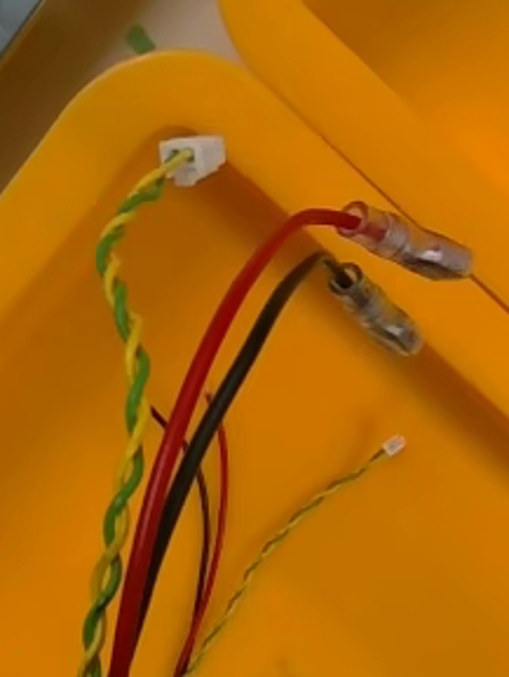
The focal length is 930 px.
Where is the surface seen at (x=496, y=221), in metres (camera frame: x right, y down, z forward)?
(0.047, -0.023, 0.195)

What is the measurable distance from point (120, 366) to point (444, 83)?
0.371 feet

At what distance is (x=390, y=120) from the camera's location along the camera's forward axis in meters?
0.191

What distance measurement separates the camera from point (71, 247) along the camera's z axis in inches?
7.95

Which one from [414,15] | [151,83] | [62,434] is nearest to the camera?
[151,83]

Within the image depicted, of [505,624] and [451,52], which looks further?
[505,624]

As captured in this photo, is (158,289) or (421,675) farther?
(421,675)

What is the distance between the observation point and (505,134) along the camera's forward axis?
0.255 metres

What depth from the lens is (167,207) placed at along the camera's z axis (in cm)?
25.8

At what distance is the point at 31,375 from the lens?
0.267 m

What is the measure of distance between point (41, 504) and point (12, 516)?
0.010 metres

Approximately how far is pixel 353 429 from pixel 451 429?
2.7 centimetres

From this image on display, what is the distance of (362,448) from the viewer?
0.271 metres

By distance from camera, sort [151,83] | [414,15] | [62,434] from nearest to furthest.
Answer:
1. [151,83]
2. [414,15]
3. [62,434]

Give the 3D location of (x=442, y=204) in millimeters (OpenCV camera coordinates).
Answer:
(36, -26, 194)

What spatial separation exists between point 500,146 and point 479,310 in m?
0.074

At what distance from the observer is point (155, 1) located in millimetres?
250

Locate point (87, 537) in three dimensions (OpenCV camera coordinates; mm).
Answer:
(-51, 61, 277)

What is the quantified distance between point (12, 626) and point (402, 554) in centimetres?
12.3

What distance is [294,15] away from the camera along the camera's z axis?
0.186 meters

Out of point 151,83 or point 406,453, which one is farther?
point 406,453

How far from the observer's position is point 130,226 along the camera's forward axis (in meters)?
0.258

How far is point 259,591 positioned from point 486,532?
68 millimetres
